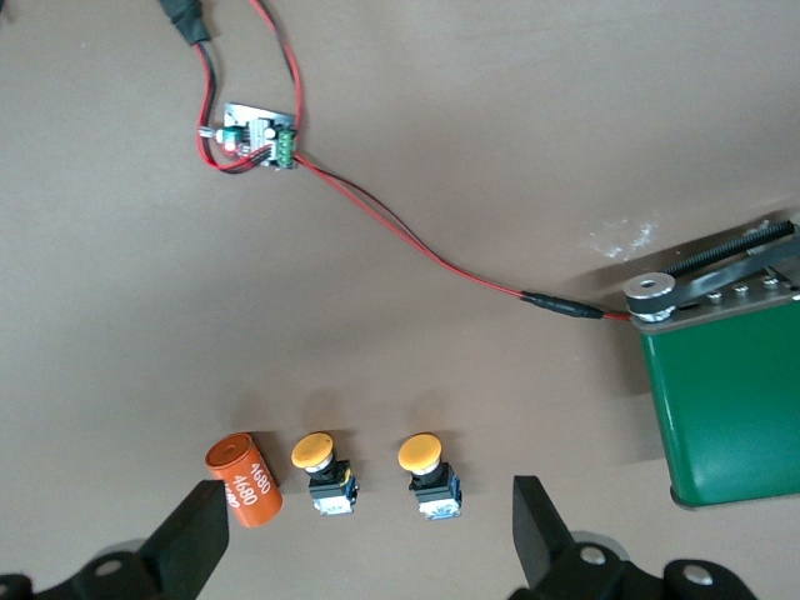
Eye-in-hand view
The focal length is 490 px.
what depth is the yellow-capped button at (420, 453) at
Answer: It's about 41.5 cm away.
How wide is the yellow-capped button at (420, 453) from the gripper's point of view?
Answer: It's about 3.7 cm across.
